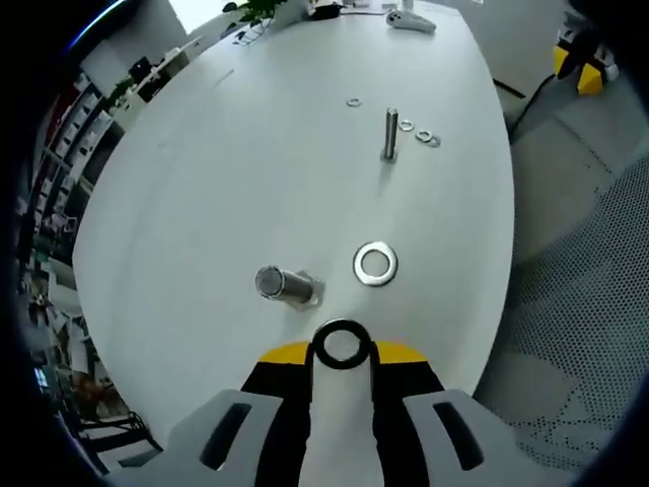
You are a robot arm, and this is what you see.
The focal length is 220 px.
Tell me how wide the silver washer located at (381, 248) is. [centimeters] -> 3.6 cm.
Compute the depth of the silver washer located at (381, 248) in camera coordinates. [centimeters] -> 17.8 cm.
